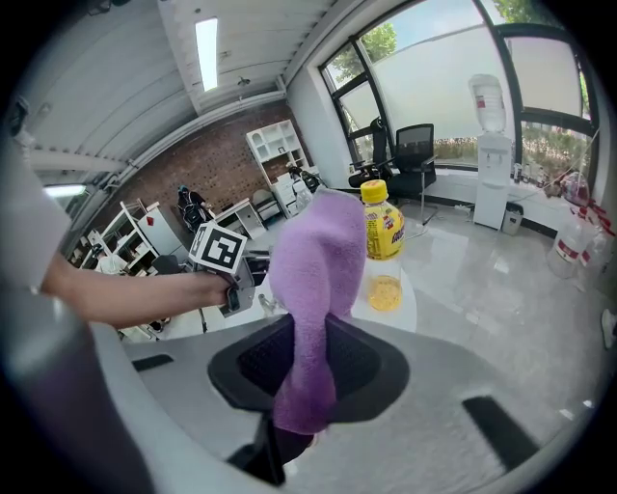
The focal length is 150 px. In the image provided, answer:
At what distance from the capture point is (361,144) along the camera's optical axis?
237.1 cm

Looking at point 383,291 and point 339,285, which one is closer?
point 339,285

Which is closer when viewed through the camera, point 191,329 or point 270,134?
point 191,329

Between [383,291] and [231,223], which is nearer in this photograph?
[383,291]

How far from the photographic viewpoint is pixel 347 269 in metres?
0.095

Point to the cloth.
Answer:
[323, 281]

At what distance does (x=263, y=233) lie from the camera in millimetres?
2967

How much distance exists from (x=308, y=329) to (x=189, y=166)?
144.87 inches

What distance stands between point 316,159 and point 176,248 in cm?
350.8

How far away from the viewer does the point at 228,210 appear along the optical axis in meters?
2.573

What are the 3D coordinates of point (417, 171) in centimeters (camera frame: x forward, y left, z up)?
(134.7, -123.2, 82.5)

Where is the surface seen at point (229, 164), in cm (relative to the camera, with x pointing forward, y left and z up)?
(262.8, 171.0, 166.4)

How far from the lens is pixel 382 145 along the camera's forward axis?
1.471 meters

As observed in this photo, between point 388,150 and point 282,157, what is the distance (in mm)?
2225

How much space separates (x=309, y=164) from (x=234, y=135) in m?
1.826

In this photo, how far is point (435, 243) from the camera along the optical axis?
1110mm

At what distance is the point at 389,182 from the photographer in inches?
56.95

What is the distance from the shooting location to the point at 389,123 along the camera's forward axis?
1617 millimetres
